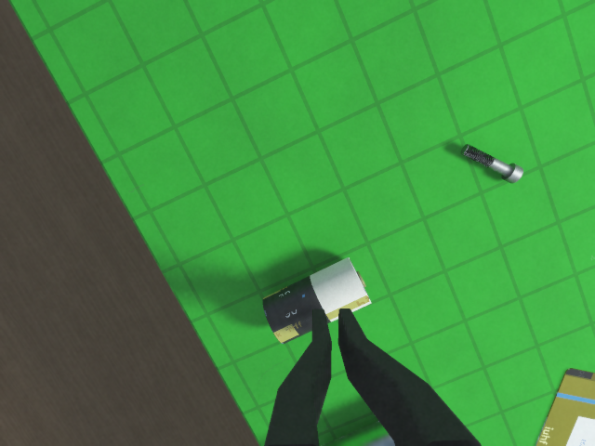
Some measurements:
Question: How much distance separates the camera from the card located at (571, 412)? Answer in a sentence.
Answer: The z-distance from the camera to the card located at (571, 412) is 22.8cm.

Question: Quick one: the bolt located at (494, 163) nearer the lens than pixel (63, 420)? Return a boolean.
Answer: true

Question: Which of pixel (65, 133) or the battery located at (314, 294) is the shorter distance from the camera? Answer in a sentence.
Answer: Measured from the camera, the closer of pixel (65, 133) and the battery located at (314, 294) is the battery located at (314, 294).

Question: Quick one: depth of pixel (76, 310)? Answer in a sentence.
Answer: From the lens, pixel (76, 310) is about 106.9cm away.

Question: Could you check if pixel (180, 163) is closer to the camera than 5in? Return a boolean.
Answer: false

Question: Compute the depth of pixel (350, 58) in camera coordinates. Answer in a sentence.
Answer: The camera sees pixel (350, 58) at a depth of 18.7cm.

